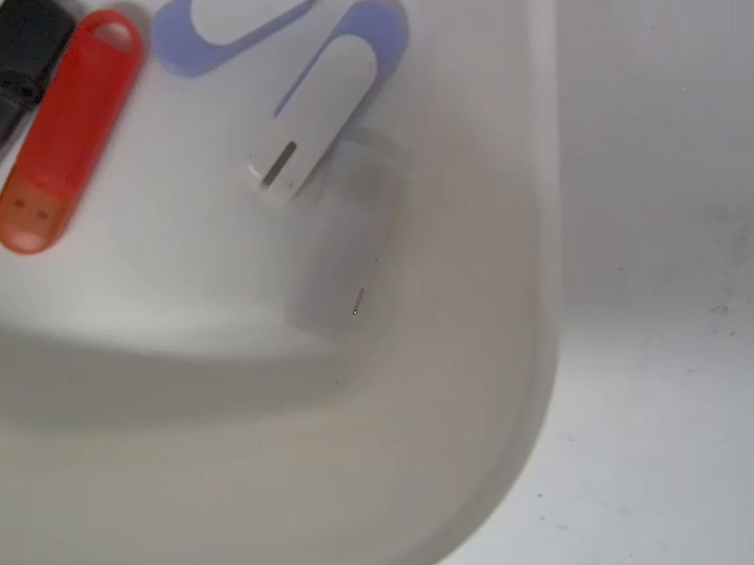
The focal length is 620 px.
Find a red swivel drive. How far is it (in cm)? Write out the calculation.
Pixel: (102, 62)
Edges: (16, 251), (123, 16)
Size in pixels = sqrt((123 - 16)^2 + (251 - 16)^2) = 258 px
Physical size ≈ 6.5 cm
Depth = focal length * physical size / size in pixels = 620 * 6.5 / 258 = 15.6 cm
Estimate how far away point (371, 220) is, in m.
0.180
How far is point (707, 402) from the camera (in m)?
0.198
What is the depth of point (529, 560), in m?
0.193
